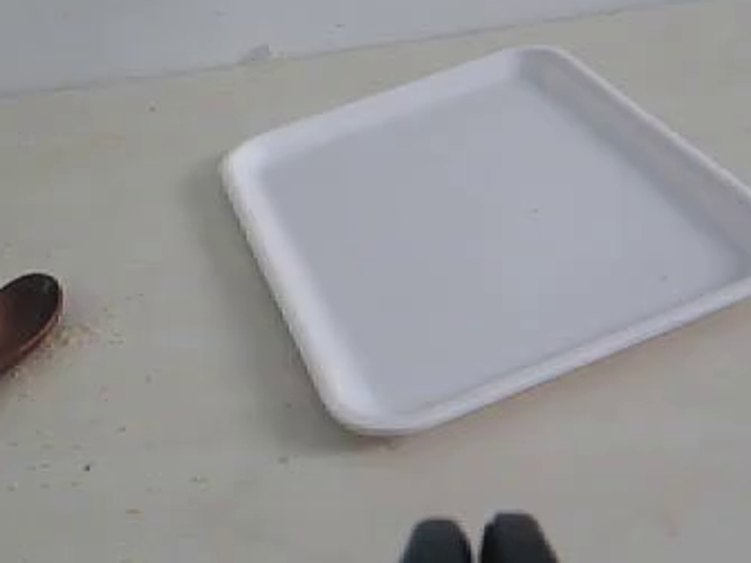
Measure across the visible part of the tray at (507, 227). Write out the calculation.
Physical span ≈ 19.7 cm
Edge pixels: (279, 308), (687, 143)
Span in the image = √((687 - 279)² + (308 - 143)²) = 440 px
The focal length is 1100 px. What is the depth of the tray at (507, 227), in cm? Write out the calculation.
Distance from the camera = focal length × physical span / span in the image = 1100 × 19.7 / 440 = 49.2 cm
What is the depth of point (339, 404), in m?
0.401
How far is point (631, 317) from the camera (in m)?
0.423
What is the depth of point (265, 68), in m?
0.679
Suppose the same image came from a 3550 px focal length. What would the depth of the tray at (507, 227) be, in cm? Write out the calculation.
Distance from the camera = focal length × physical span / span in the image = 3550 × 19.7 / 440 = 158.9 cm
